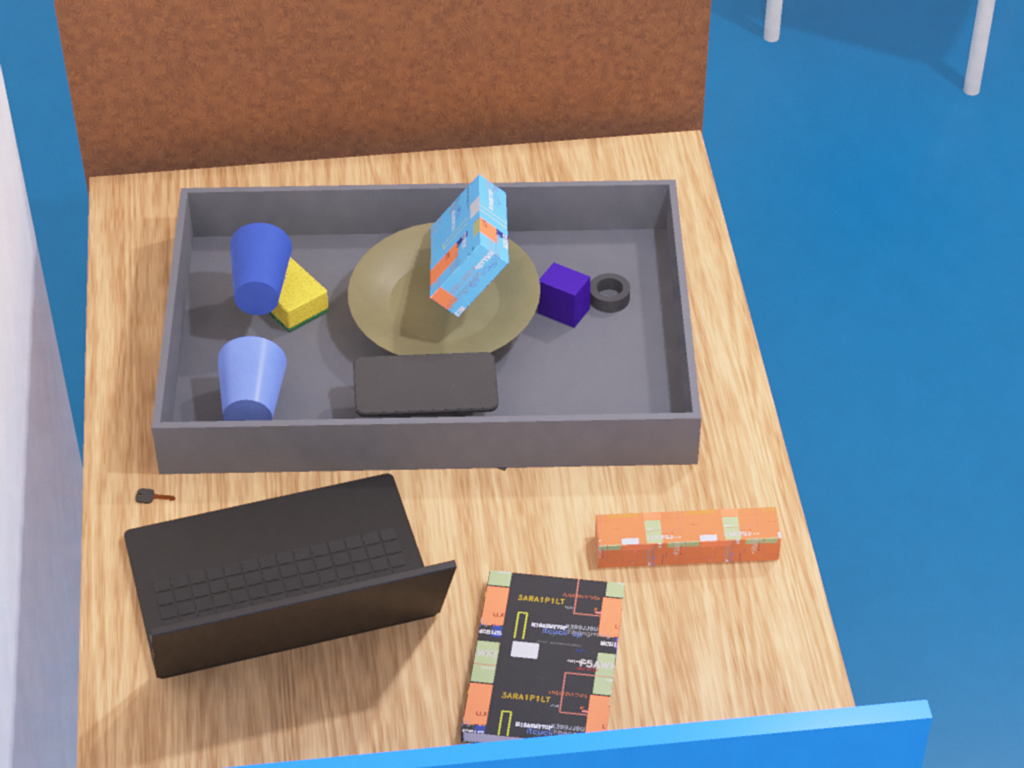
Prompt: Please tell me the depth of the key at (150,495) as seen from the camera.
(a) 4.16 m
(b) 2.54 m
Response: b

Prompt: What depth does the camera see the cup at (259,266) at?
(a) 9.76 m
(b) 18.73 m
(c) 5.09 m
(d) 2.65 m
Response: d

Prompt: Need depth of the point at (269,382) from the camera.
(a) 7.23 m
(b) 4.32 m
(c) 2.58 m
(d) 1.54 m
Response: c

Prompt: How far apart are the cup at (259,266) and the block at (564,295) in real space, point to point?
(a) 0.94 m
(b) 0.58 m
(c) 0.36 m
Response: c

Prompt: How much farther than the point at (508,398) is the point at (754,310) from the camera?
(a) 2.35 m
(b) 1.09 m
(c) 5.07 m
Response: b

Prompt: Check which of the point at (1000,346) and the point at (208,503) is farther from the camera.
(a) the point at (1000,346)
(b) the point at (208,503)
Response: a

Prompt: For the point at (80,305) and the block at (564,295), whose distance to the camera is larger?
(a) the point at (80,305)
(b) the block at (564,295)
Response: a

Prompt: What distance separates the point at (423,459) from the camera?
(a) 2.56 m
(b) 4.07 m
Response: a

